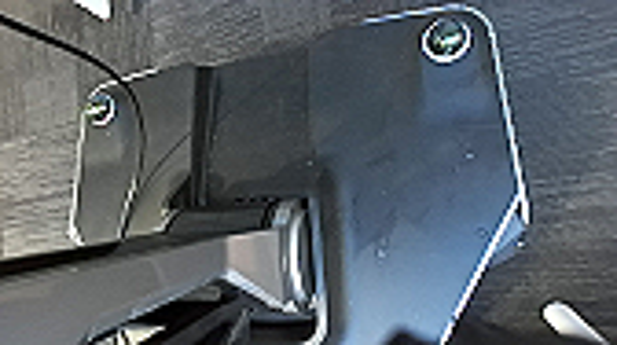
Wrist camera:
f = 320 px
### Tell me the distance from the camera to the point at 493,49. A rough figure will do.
380 millimeters

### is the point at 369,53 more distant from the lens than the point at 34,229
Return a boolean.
false

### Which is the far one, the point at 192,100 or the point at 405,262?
the point at 192,100

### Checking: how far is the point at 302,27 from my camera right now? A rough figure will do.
748 millimeters

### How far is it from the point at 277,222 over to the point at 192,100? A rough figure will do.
278 millimeters

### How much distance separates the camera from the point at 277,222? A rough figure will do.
334 millimeters

